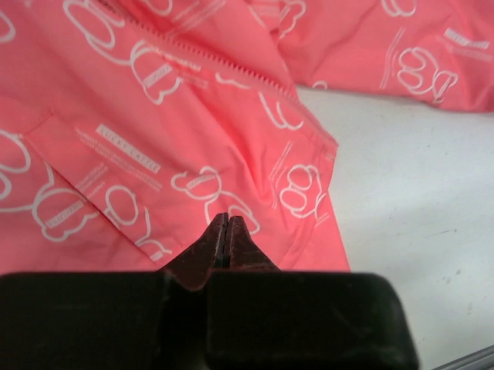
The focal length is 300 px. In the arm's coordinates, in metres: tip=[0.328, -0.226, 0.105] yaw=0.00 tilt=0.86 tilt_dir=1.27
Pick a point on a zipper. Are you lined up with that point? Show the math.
Zipper: at (265, 82)
Spot straight below the gripper: (206, 207)
Error right in the picture ≈ 0.034 m
Error up in the picture ≈ 0.079 m
Picture right, in the arm's axes = (cos(yaw), sin(yaw)) = (cos(0.00), sin(0.00)) = (1.000, 0.000)
Picture up, in the arm's axes = (-sin(yaw), cos(yaw)) = (0.000, 1.000)
Move = error right · picture right + error up · picture up = 0.034 · (1.000, 0.000) + 0.079 · (0.000, 1.000) = (0.034, 0.079) m
Goal = tip + move = (0.328, -0.226) + (0.034, 0.079) = (0.362, -0.147) m
Distance to move = √(0.034² + 0.079²) = 0.086 m
Lined up (within 0.02 m)? 0.086 ≥ 0.02, so no
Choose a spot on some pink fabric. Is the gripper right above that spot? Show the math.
Pink fabric: at (153, 117)
Spot straight below the gripper: (206, 207)
Error right in the picture ≈ -0.034 m
Error up in the picture ≈ 0.054 m
Picture right, in the arm's axes = (cos(yaw), sin(yaw)) = (cos(0.00), sin(0.00)) = (1.000, 0.000)
Picture up, in the arm's axes = (-sin(yaw), cos(yaw)) = (0.000, 1.000)
Move = error right · picture right + error up · picture up = -0.034 · (1.000, 0.000) + 0.054 · (0.000, 1.000) = (-0.034, 0.054) m
Goal = tip + move = (0.328, -0.226) + (-0.034, 0.054) = (0.294, -0.172) m
Distance to move = √((-0.034)² + 0.054²) = 0.064 m
Lined up (within 0.02 m)? 0.064 ≥ 0.02, so no
